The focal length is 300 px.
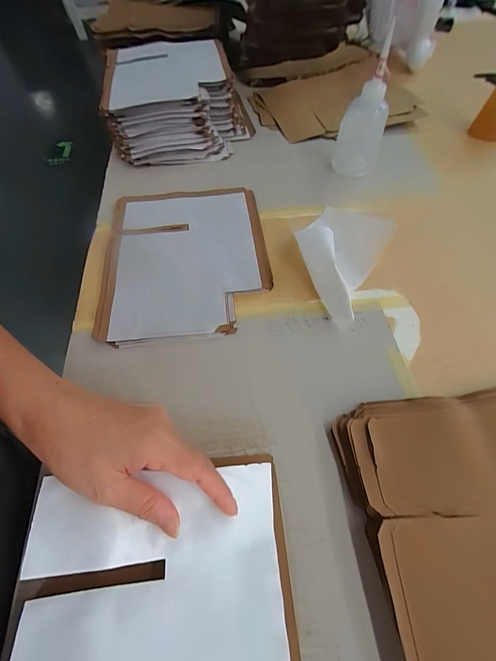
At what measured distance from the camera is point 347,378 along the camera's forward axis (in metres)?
0.316

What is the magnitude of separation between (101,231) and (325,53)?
0.577 metres

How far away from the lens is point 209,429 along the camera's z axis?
0.291 metres

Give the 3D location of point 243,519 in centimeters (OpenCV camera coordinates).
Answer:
(-0.4, 15.4, 24.4)

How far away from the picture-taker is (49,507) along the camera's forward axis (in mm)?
217

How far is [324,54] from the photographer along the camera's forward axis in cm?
60.2

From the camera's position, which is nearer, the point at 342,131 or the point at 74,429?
the point at 74,429

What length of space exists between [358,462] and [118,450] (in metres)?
0.195

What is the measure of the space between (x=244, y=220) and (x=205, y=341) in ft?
0.621

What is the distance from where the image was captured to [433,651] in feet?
0.677

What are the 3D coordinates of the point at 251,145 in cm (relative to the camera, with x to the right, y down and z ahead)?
(0.7, -33.4, 54.0)

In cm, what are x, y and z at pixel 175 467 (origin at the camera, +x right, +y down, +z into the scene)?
(-5.2, 9.8, 21.4)

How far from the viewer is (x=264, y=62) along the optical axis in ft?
1.964

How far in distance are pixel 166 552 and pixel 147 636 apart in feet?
0.160

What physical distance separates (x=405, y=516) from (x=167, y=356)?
0.262 m

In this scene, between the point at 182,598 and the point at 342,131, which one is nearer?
the point at 182,598

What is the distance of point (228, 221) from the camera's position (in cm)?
42.1

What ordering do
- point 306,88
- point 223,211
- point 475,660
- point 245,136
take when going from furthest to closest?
point 306,88 → point 245,136 → point 223,211 → point 475,660

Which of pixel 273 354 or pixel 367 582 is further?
pixel 273 354

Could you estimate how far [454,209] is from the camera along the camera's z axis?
0.596 m

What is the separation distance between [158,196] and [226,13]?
0.529 metres

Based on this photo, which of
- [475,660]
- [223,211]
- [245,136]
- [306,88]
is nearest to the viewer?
[475,660]

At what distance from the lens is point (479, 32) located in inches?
28.27
